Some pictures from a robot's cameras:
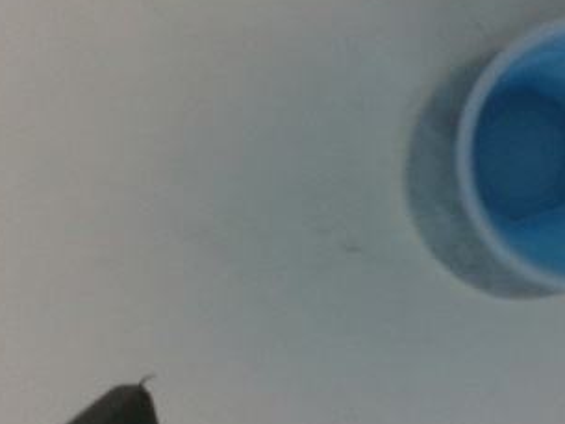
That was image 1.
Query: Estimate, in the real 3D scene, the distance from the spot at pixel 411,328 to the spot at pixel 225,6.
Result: approx 0.128 meters
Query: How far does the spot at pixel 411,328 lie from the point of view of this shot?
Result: Close to 0.290 meters.
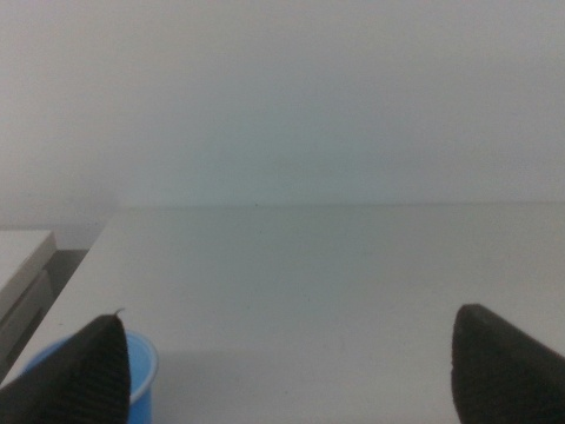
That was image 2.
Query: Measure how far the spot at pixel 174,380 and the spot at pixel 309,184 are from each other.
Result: Around 0.326 meters.
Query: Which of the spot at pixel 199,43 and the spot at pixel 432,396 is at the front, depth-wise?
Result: Pretty sure it's the spot at pixel 432,396.
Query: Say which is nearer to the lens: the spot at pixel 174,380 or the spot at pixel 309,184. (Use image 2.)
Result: It's the spot at pixel 174,380.
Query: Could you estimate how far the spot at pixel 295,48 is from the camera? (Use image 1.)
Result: About 0.291 meters.
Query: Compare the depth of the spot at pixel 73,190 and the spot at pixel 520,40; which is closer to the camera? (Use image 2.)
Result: The spot at pixel 520,40, I think.
